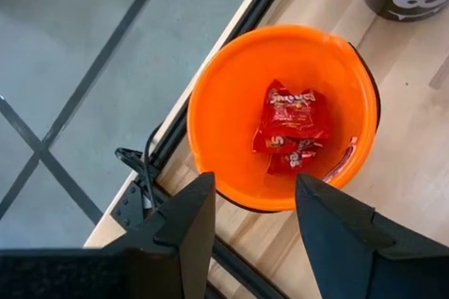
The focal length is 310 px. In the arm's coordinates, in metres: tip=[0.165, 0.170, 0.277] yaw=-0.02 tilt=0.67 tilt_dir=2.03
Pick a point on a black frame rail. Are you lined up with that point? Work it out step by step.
Black frame rail: pixel (251, 279)
Where the gripper would land if lowered straight down: (320, 199)
Offset right in the picture ≈ -0.084 m
Offset up in the picture ≈ -0.093 m
Picture right, in the arm's axes = (cos(yaw), sin(yaw)) = (cos(-0.02), sin(-0.02)) = (1.000, -0.020)
Picture up, in the arm's axes = (-sin(yaw), cos(yaw)) = (0.020, 1.000)
Move = offset right × picture right + offset up × picture up = -0.084 × (1.000, -0.020) + (-0.093) × (0.020, 1.000) = (-0.086, -0.091) m
Target = tip + move = (0.165, 0.170) + (-0.086, -0.091) = (0.079, 0.079) m
Distance to move = √((-0.086)² + (-0.091)²) = 0.125 m
Lined up (within 0.02 m)? 0.125 ≥ 0.02, so no
